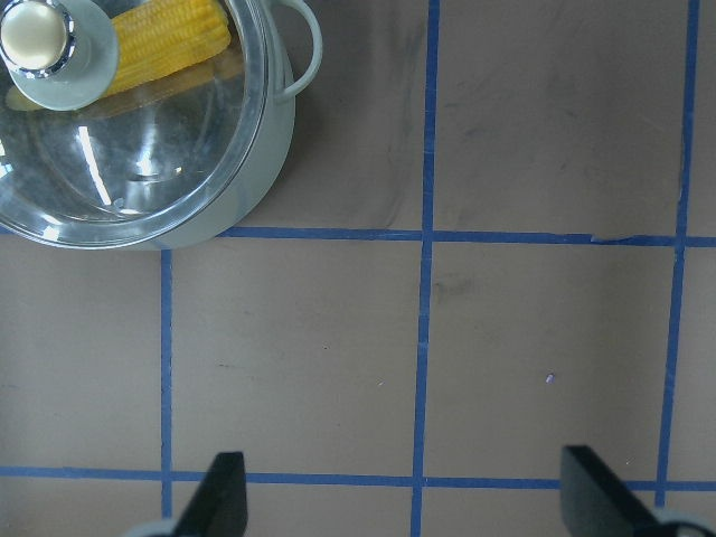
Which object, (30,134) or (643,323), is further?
(643,323)

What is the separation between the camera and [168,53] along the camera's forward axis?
0.381 metres

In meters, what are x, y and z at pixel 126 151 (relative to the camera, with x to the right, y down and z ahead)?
(-0.192, -0.092, 0.417)

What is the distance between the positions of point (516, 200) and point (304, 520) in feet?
1.211

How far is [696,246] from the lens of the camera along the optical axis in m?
0.482

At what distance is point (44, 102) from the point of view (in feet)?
1.033

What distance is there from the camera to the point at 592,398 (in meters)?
0.494

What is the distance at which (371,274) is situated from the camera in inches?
19.10

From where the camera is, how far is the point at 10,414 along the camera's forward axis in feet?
1.630

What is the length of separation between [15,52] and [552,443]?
520 millimetres

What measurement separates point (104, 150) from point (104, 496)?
33.4 cm

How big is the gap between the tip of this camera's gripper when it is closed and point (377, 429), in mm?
351

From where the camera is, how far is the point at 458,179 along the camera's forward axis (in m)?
0.477

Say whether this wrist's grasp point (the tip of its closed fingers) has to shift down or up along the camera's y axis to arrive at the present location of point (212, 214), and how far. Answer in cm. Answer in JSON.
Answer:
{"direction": "up", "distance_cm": 9.9}

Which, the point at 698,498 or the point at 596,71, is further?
the point at 698,498

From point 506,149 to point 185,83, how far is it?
0.928 feet

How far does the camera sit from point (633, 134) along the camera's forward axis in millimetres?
473

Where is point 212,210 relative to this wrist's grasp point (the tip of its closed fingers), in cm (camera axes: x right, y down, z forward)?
(-12.6, -10.1, 23.0)

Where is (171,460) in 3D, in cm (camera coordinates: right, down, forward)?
(-18.7, 19.0, 50.1)

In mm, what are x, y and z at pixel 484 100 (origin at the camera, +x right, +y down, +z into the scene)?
(109, -150, 471)

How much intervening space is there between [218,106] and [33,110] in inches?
5.40

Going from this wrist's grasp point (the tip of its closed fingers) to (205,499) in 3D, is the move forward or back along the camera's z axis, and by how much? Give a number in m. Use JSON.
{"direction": "back", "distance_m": 0.042}

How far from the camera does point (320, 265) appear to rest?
0.484m

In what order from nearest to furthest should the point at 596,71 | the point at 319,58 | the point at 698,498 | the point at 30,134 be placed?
the point at 319,58 → the point at 30,134 → the point at 596,71 → the point at 698,498

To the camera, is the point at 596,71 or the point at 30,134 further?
the point at 596,71

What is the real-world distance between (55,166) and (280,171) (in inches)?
7.07

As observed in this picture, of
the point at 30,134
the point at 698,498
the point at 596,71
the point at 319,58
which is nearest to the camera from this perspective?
the point at 319,58
